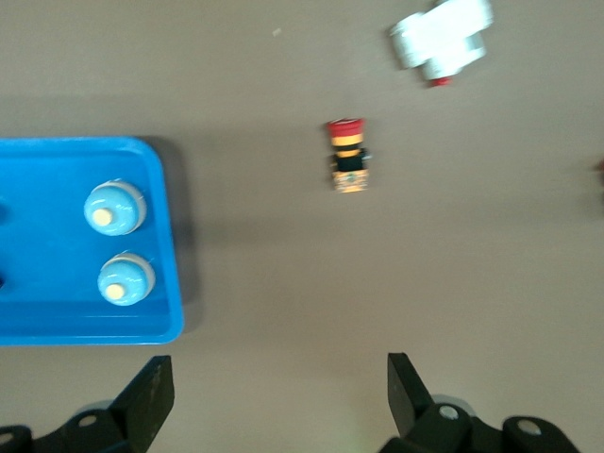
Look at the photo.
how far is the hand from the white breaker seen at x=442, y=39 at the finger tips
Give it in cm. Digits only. 33.8
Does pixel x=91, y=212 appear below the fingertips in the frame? Nope.
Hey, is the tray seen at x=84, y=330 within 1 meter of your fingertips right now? Yep.
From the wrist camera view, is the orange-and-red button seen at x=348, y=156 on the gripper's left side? Nope.
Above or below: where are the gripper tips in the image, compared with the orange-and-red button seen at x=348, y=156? Below.
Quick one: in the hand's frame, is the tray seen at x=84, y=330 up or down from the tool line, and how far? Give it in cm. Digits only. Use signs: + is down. 11.2
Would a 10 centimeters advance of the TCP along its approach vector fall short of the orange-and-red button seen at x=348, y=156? Yep.
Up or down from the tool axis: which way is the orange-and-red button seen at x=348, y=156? up
